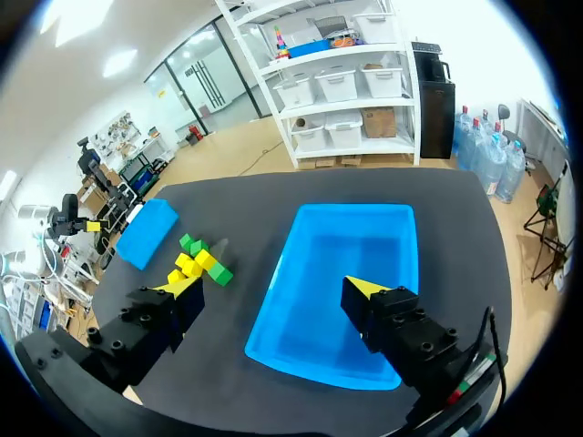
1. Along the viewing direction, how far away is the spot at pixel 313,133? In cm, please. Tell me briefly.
143 cm from the camera.
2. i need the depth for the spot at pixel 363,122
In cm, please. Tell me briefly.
134 cm from the camera.
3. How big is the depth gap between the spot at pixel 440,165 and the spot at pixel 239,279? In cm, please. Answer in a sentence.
I'd say 77 cm.
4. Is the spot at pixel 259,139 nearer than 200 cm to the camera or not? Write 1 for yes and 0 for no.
0
